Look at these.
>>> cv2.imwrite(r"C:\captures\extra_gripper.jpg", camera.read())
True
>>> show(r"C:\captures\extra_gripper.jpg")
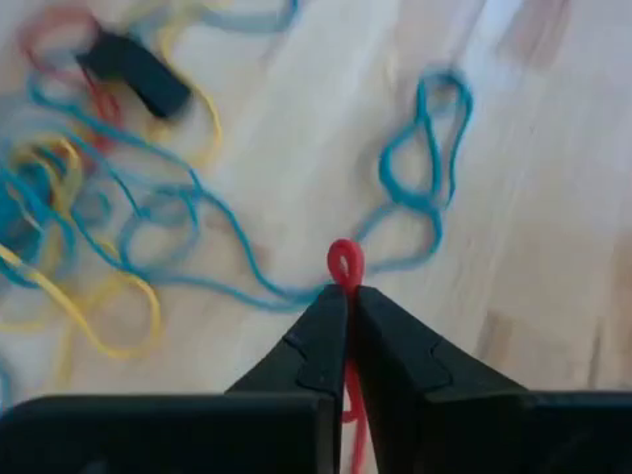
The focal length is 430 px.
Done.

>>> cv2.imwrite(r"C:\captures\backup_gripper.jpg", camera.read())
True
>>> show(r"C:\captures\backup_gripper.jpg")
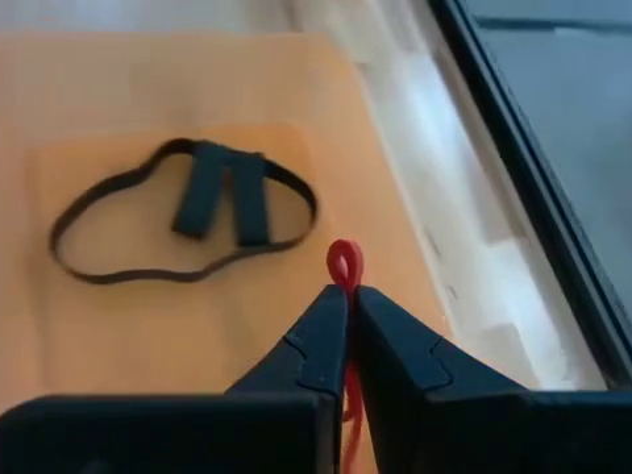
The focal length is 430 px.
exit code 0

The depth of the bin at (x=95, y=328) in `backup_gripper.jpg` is 212 millimetres.
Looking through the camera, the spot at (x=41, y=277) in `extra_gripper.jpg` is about 163 millimetres away.
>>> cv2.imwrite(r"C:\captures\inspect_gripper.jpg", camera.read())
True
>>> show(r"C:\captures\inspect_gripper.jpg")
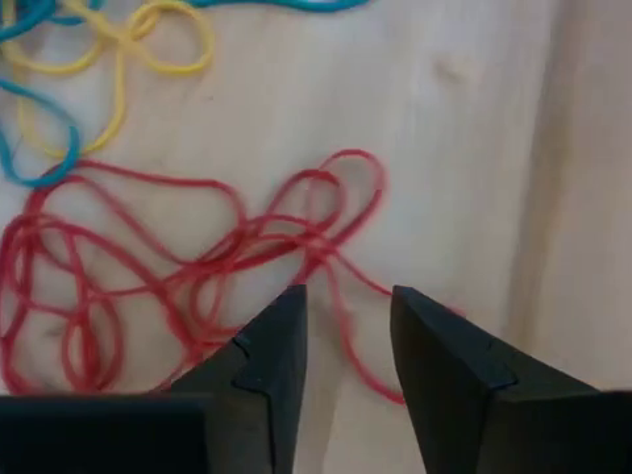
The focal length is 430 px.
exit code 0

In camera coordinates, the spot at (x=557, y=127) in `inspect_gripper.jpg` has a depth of 144 millimetres.
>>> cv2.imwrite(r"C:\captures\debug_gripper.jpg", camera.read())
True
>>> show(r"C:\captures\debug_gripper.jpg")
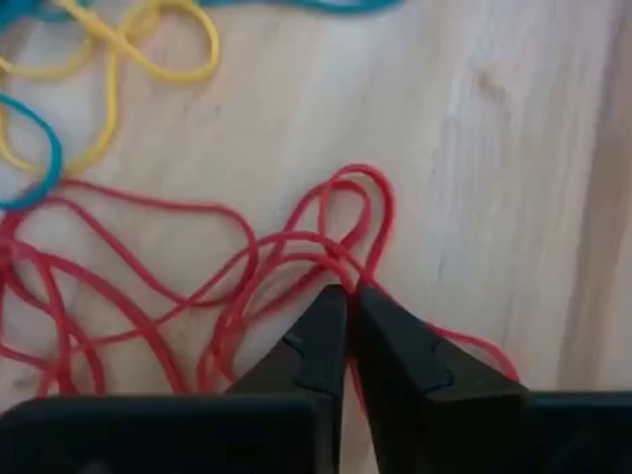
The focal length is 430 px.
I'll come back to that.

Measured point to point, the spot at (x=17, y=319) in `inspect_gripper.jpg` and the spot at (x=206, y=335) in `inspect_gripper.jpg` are 62 millimetres apart.
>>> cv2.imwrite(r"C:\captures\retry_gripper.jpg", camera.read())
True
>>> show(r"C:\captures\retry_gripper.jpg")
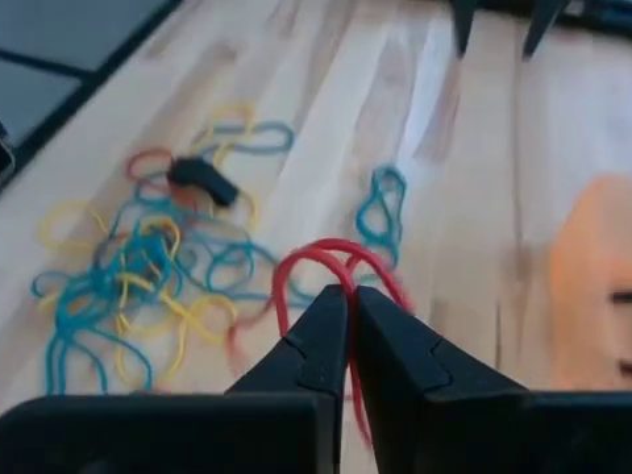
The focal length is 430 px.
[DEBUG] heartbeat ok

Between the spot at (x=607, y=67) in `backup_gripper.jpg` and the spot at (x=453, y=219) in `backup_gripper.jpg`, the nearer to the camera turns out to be the spot at (x=453, y=219) in `backup_gripper.jpg`.
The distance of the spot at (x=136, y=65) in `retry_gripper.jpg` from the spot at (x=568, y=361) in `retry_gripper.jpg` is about 430 millimetres.
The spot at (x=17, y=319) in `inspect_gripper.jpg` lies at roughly 138 millimetres from the camera.
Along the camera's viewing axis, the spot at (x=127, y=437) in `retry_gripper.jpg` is 34 millimetres out.
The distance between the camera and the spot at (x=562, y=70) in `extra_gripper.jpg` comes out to 216 millimetres.
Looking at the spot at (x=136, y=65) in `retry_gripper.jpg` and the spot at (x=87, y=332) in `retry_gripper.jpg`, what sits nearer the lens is the spot at (x=87, y=332) in `retry_gripper.jpg`.
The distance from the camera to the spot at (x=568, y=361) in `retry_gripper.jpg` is 251 millimetres.
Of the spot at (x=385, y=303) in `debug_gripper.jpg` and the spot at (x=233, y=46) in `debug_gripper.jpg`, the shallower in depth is the spot at (x=385, y=303) in `debug_gripper.jpg`.
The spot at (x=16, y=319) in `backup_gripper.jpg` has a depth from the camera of 204 millimetres.
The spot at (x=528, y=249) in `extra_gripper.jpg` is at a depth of 182 millimetres.
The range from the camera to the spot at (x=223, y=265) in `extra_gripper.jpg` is 175 millimetres.
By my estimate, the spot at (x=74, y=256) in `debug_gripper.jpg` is 122 millimetres from the camera.
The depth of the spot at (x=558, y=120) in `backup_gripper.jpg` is 1768 millimetres.
